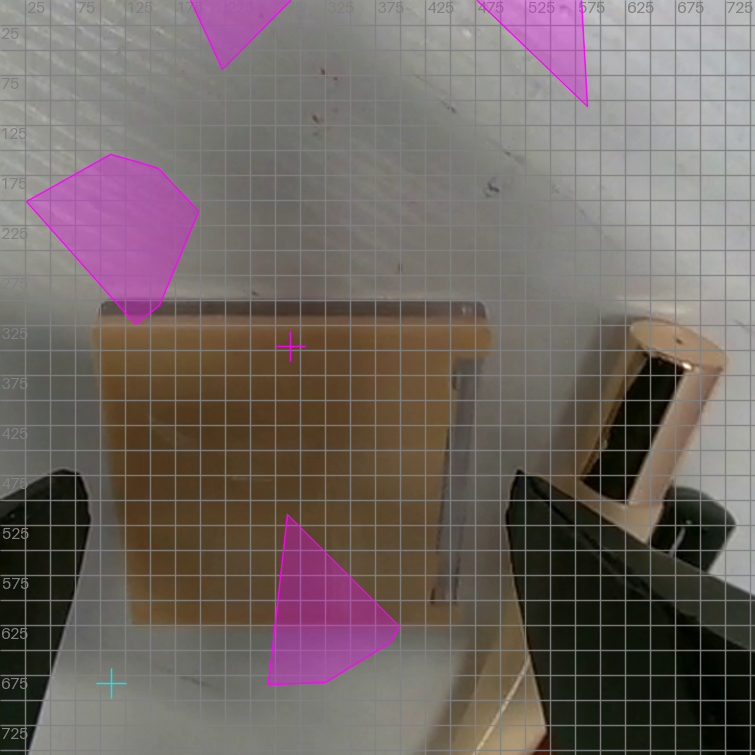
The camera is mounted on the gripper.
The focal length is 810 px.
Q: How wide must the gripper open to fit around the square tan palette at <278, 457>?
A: approximately 0.067 m
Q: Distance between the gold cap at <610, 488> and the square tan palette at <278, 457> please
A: approximately 0.061 m
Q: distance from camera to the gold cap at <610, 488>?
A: approximately 0.146 m
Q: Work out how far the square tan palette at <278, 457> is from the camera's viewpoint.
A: approximately 0.149 m
